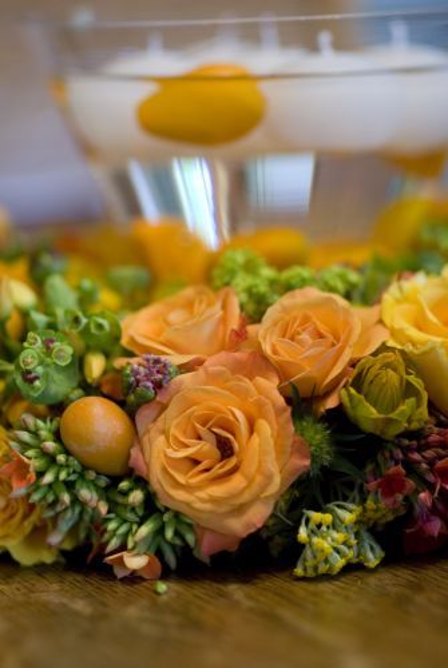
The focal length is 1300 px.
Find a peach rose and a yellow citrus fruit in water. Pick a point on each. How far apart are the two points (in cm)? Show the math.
Peach rose: pixel (219, 446), depth ~ 43.4 cm
Yellow citrus fruit in water: pixel (205, 106), depth ~ 54.6 cm
Gap in the image plane ~ 13.3 cm
Depth gap = 54.6 - 43.4 = 11.2 cm
Total distance = sqrt(gap in the image plane**2 + depth gap**2) = sqrt(13.3**2 + 11.2**2) = 17.4 cm
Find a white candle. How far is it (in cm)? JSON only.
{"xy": [332, 103], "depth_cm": 54.5}
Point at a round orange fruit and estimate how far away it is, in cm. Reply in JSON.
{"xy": [98, 434], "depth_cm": 44.1}
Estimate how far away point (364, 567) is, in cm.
44.2
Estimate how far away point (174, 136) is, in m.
0.564
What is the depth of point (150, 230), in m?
0.634
